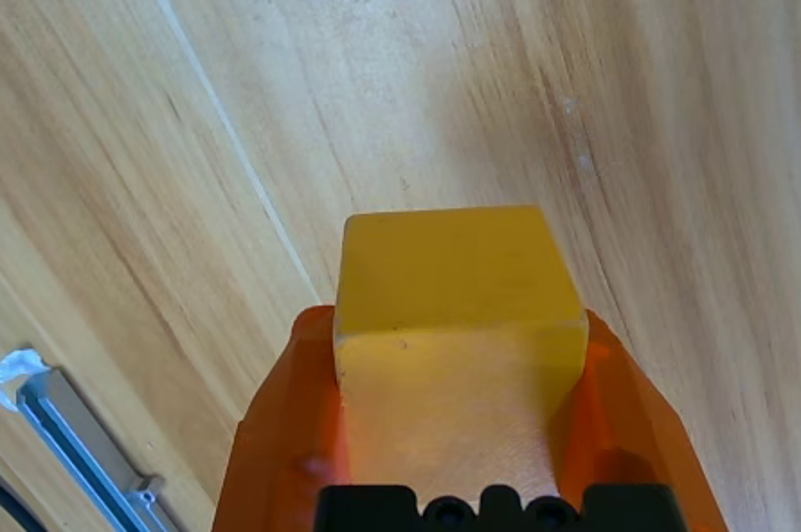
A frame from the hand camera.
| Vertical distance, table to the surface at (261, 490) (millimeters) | 143 |
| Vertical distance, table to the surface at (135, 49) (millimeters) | 0 |
